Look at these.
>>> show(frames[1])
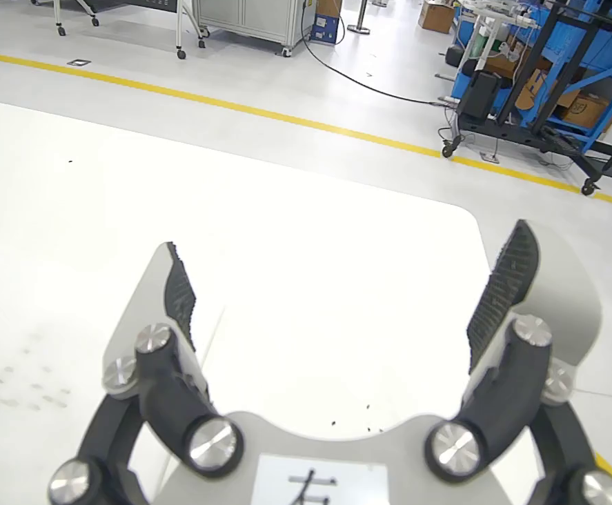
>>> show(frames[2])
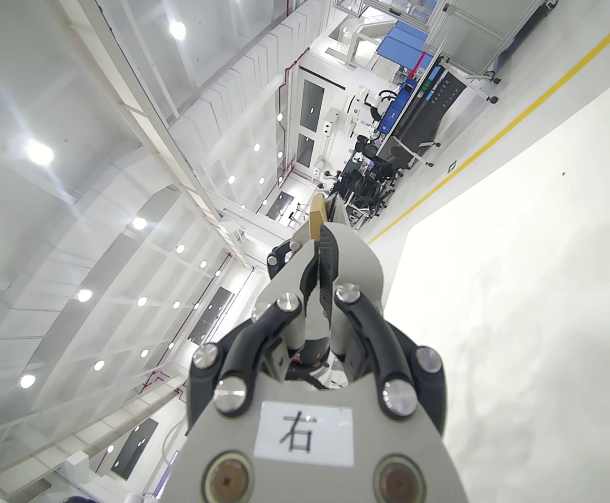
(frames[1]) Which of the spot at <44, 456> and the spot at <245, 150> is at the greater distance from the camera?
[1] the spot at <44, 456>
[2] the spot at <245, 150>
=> 2
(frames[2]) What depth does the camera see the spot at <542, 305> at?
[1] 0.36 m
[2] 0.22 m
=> 2
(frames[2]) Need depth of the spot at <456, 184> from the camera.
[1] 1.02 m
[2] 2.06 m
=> 2
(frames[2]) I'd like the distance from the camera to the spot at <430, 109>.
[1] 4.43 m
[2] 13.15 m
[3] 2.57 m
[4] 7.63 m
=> 3
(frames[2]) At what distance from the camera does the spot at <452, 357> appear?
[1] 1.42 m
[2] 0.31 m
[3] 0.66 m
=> 2
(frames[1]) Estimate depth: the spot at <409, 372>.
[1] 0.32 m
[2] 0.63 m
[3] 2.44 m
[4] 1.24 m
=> 1
